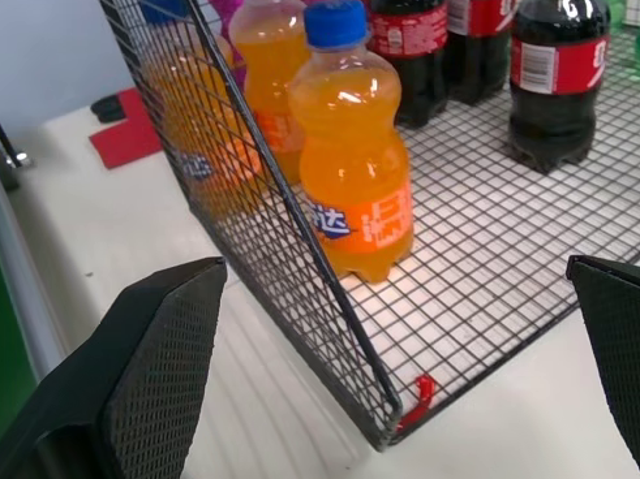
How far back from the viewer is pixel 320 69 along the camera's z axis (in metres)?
0.233

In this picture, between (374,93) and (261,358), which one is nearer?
(374,93)

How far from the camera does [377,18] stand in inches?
14.32

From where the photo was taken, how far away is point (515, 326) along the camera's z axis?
0.266 metres

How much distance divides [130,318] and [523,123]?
32.1 cm

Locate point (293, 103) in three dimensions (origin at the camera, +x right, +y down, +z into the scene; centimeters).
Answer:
(-1.2, -6.5, 24.5)

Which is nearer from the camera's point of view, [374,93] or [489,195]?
[374,93]

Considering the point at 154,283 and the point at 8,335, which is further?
the point at 8,335

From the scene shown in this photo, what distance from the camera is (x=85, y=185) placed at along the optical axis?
452mm

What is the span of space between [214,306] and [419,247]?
0.781 ft

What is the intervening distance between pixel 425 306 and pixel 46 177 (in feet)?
1.221

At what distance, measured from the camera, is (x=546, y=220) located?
0.319 meters

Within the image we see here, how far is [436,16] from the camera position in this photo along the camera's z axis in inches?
14.13

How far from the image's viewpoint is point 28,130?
559mm

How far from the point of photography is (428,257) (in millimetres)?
316

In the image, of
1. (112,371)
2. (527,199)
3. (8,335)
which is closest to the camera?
(112,371)

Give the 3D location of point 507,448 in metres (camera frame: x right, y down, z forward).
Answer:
(0.082, 0.092, 0.221)

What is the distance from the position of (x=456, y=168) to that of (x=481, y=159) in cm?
2.1

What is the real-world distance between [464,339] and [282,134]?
18.2 cm

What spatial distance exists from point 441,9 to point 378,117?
0.567 feet

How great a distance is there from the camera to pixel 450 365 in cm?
25.6

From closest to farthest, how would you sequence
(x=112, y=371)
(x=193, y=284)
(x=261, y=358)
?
(x=112, y=371), (x=193, y=284), (x=261, y=358)

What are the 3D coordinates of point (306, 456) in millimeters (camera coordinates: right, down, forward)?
(-6, 100, 238)
